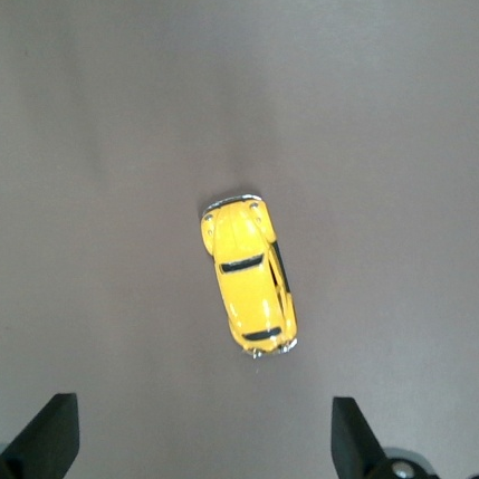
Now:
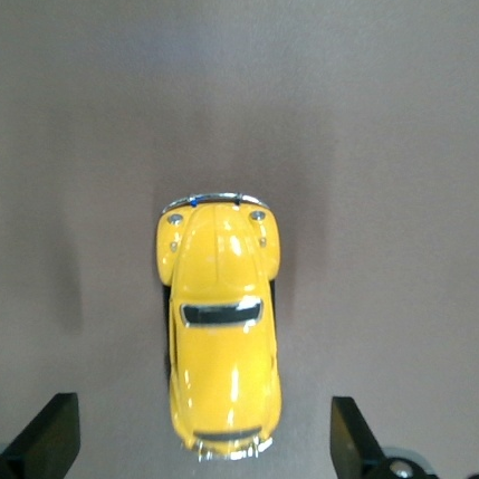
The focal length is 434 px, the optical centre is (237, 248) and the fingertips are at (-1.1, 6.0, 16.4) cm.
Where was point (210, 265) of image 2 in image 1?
[231, 238]
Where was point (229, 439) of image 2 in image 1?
[264, 337]
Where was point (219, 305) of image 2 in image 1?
[240, 260]
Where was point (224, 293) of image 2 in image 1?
[242, 253]
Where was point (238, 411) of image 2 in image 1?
[264, 318]
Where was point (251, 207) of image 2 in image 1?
[250, 201]
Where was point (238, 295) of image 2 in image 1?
[250, 253]
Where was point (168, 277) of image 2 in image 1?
[211, 251]
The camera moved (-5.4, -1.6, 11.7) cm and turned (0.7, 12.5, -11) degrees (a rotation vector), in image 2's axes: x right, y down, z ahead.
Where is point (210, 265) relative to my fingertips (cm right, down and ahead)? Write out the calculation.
In image 1: (231, 238)
Lens distortion: small
With the camera's turn undone = (231, 238) rotated by (-0.7, -12.5, 11) degrees = (137, 233)
Shift in x = 137 - 210 = -73 px
Pixels from centre = 137 - 237 = -100 px
Depth = (focal length × move right - pixels from centre × move ahead) / shift = (434 × (-5.4) - (-100) × 11.7) / (-73) = (-2343.6 - (-1170)) / (-73) = -1173.6 / (-73) = 16.1 cm
Right of the camera = (x - centre x) × depth / focal length = (210 - 237) × 16.1 / 434 = -1.0 cm
Down from the camera = (y - centre y) × depth / focal length = (265 - 248) × 16.1 / 434 = 0.6 cm
From the fingertips = (right, down, depth) - fingertips = (-1.0, 0.6, 16.1) - (-1.1, 6.0, 16.4) = (0.1, -5.4, -0.3) cm
Between the fingers? no
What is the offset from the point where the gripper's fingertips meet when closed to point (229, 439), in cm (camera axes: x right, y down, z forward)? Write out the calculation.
In image 1: (264, 337)
Lens distortion: small
With the camera's turn undone = (264, 337) rotated by (-0.7, -12.5, 11) degrees = (151, 338)
Shift in y = 338 - 439 = -101 px
Pixels from centre = 338 - 248 = 90 px
Depth = (focal length × move down - pixels from centre × move ahead) / shift = (434 × (-1.6) - 90 × 11.7) / (-101) = (-694.4 - 1053) / (-101) = -1747.4 / (-101) = 17.3 cm
Right of the camera = (x - centre x) × depth / focal length = (229 - 237) × 17.3 / 434 = -0.3 cm
Down from the camera = (y - centre y) × depth / focal length = (439 - 248) × 17.3 / 434 = 7.6 cm
From the fingertips = (right, down, depth) - fingertips = (-0.3, 7.6, 17.3) - (-1.1, 6.0, 16.4) = (0.8, 1.6, 0.9) cm
Between the fingers? maybe
